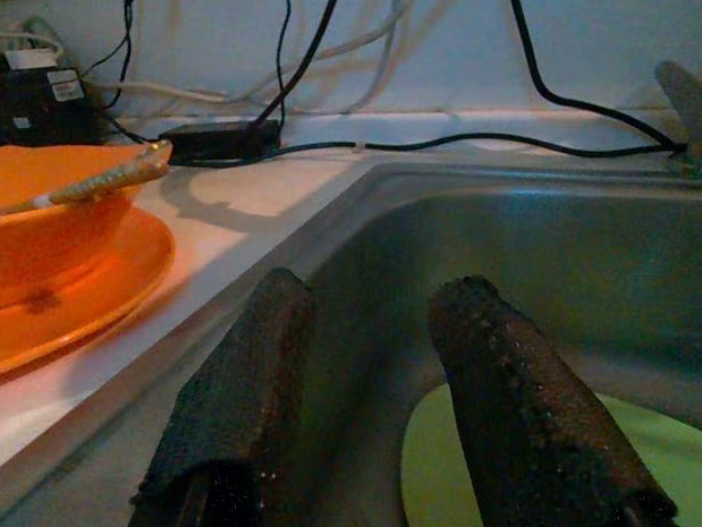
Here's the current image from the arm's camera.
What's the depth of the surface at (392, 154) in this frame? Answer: 45.3 centimetres.
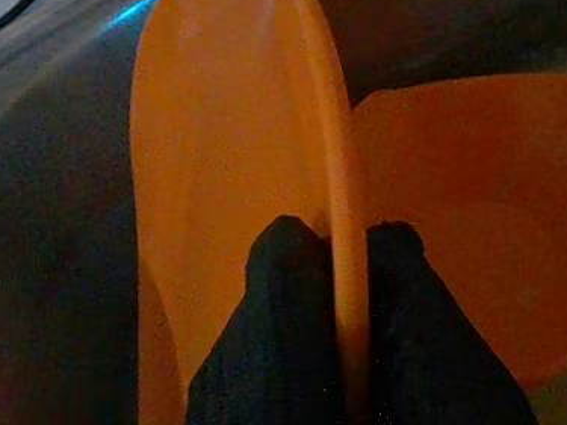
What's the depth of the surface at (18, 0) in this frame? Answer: 40.1 centimetres.
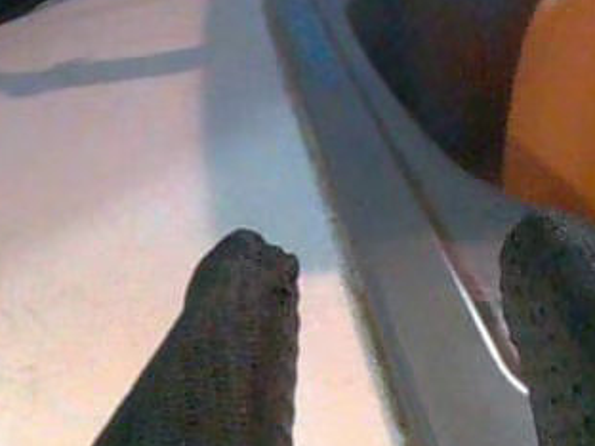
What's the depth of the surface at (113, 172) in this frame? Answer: 25.9 centimetres.
